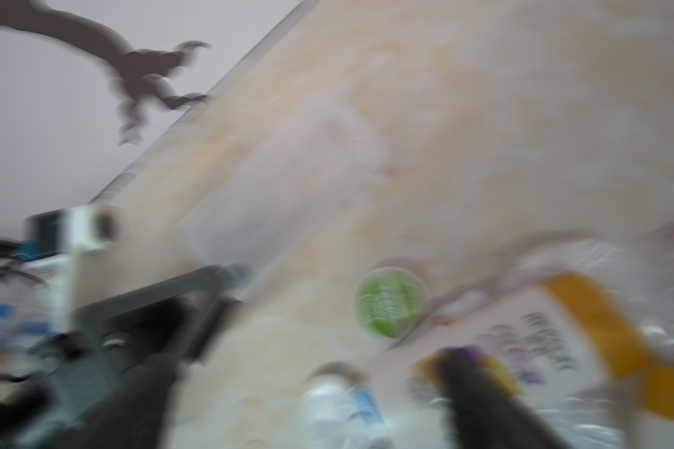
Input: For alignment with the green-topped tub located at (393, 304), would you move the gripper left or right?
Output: Right.
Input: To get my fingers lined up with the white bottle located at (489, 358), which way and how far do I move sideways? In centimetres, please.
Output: 9.0 cm right.
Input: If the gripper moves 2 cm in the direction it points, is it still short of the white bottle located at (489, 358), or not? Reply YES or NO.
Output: YES.
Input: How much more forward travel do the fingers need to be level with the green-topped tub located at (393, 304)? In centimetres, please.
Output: About 9.7 cm.
